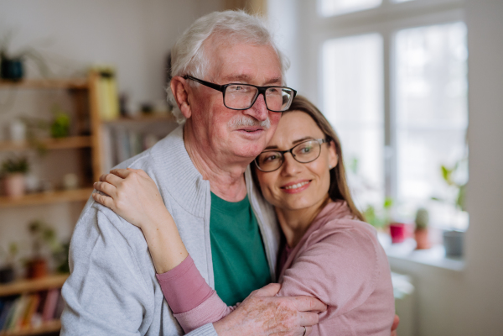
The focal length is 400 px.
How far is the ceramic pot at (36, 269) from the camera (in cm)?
318.9
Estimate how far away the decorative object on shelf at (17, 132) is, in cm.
315.2
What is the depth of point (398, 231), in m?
3.004
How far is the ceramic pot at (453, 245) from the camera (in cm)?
261.5
